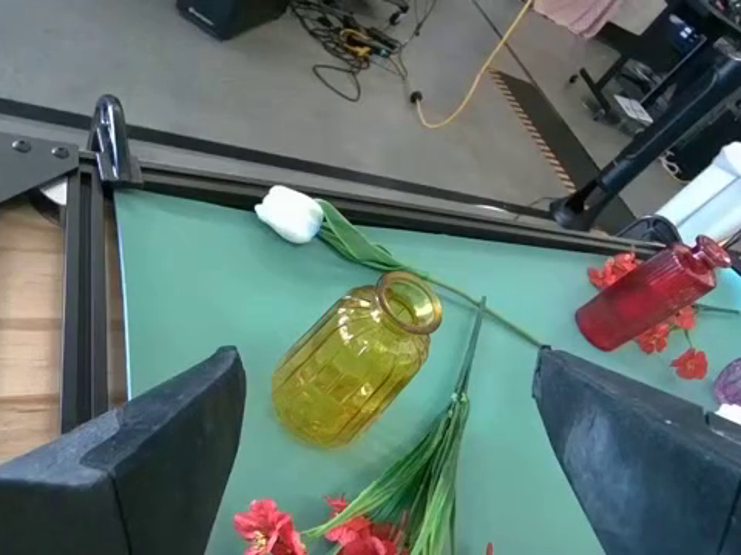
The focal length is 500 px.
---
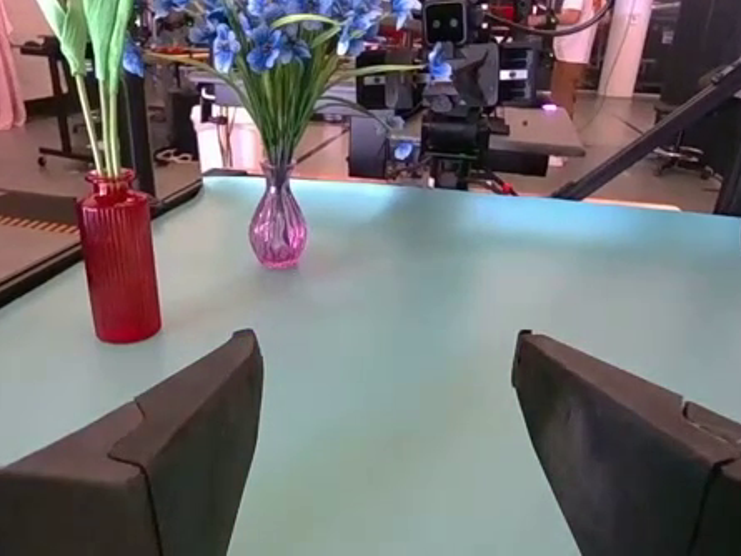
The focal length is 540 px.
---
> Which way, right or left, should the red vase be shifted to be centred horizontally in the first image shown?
Left.
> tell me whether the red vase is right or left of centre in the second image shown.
Left.
